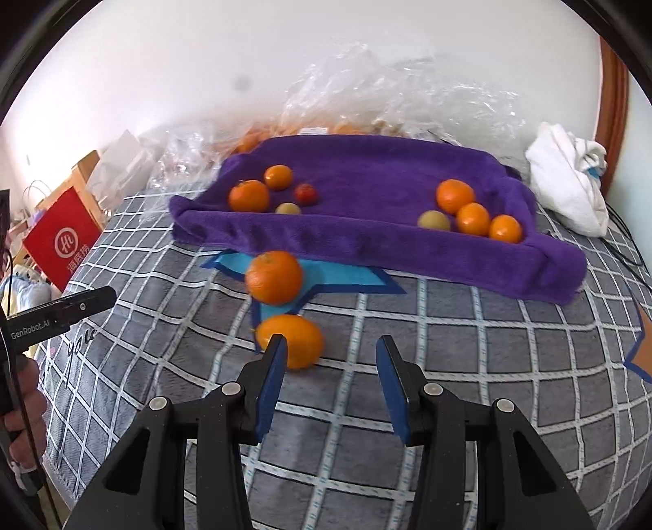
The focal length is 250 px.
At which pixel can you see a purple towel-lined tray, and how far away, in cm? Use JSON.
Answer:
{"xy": [367, 253], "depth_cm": 18.7}

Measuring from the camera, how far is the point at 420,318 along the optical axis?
16.1cm

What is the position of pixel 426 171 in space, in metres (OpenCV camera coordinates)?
(0.123, -0.137, 0.289)

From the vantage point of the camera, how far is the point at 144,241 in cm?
26.3

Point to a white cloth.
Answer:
(567,179)

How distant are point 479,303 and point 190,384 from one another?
211 millimetres

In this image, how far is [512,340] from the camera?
0.136 m

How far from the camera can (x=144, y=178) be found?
17.64 inches

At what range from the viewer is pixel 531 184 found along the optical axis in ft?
0.822

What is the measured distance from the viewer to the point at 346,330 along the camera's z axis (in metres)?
0.162

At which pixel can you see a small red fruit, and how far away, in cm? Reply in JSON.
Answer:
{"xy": [306, 194], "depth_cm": 24.5}

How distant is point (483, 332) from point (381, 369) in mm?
93

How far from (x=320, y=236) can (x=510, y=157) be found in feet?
1.223

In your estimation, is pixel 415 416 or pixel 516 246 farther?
pixel 516 246

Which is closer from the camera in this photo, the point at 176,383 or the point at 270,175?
the point at 176,383

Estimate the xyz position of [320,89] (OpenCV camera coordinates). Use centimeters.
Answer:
(-1.9, -32.5, 34.8)

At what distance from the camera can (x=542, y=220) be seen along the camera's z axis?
20.9cm

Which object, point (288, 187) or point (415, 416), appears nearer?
point (415, 416)

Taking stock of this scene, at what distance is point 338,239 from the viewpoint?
0.186 meters

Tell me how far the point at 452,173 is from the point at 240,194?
260mm
